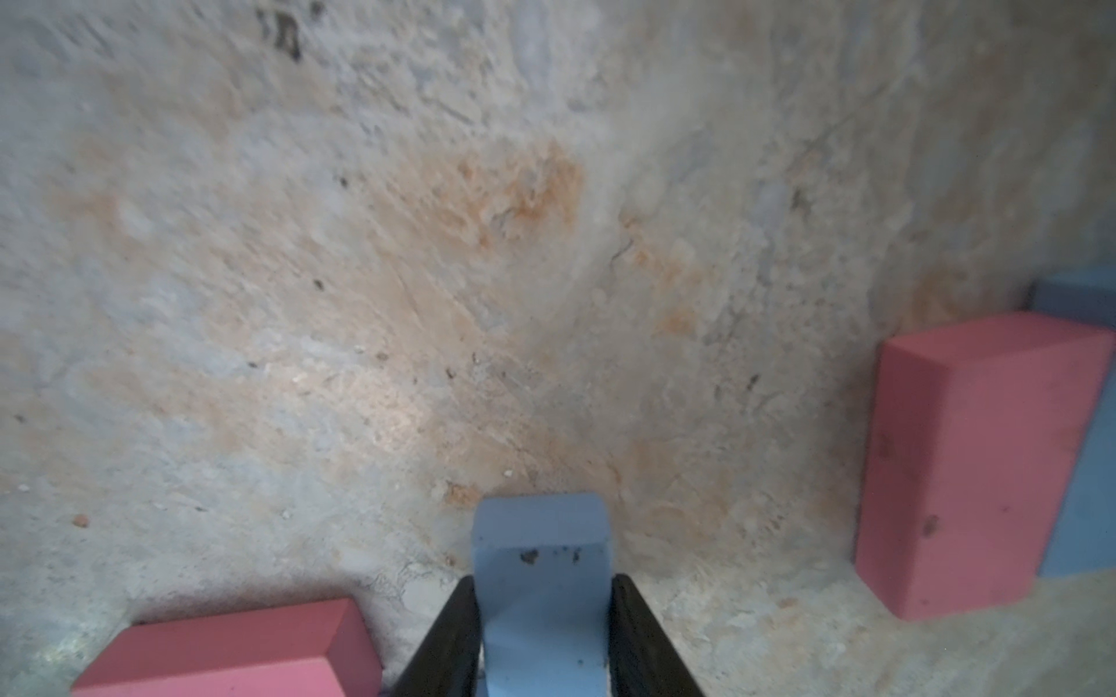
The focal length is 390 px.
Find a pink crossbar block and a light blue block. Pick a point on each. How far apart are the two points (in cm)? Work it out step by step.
Pink crossbar block: at (300, 649), depth ≈ 9.1 cm
Light blue block: at (540, 538), depth ≈ 7.9 cm
Gap across the image ≈ 6.3 cm
Depth gap = 9.1 − 7.9 = 1.2 cm
Straight-line distance = √(gap across the image² + depth gap²) = √(6.3² + 1.2²) = 6.4 cm
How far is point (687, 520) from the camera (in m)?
0.097
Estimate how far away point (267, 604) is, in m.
0.102
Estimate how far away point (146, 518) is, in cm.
9.1
